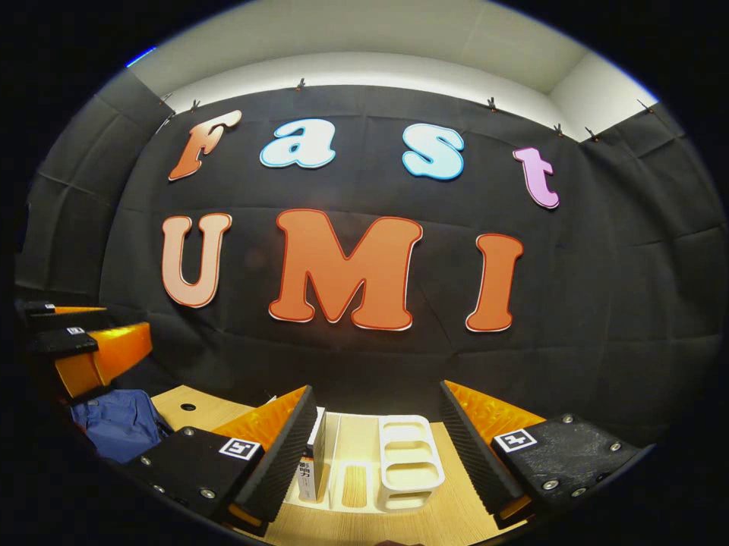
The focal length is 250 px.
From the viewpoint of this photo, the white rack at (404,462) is 10.9 inches away.
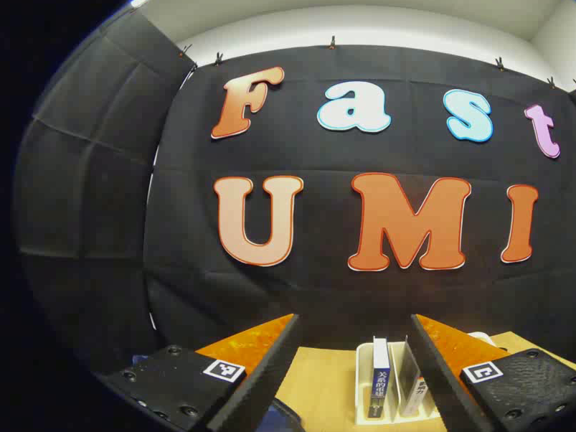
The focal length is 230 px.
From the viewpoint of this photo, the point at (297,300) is 28.5 inches away.
